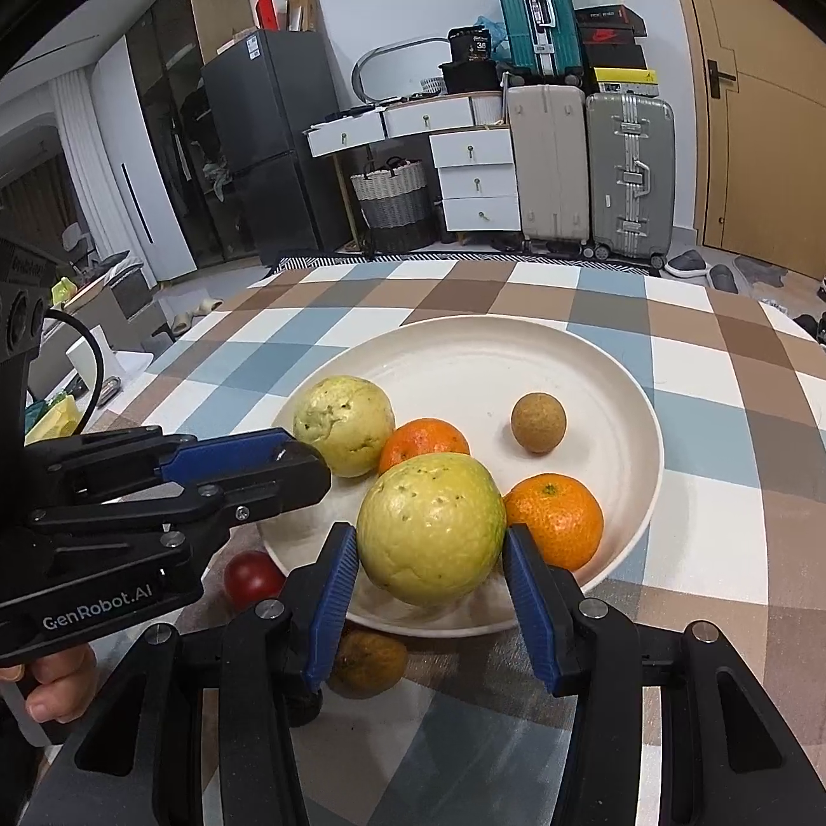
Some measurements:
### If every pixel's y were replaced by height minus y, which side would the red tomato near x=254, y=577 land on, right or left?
Left.

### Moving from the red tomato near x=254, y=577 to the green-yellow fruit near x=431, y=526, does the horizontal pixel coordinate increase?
Yes.

